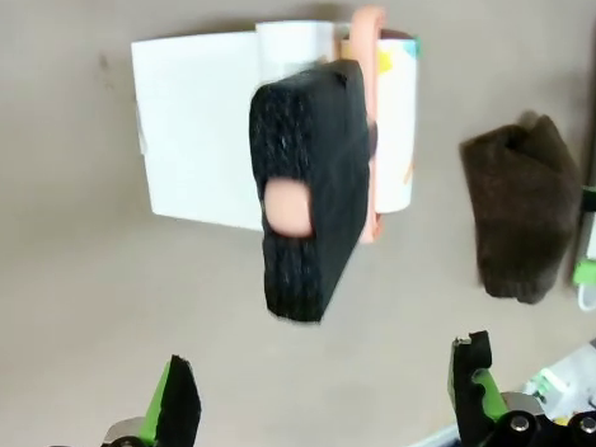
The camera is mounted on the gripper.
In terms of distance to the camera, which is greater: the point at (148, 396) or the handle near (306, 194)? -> point at (148, 396)
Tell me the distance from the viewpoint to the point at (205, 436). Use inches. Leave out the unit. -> 14.1
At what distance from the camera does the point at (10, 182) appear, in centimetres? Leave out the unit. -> 23.1
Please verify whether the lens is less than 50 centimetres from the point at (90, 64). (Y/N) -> Y.
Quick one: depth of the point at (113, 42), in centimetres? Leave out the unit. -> 22.7
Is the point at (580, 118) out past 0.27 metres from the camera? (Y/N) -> Y.
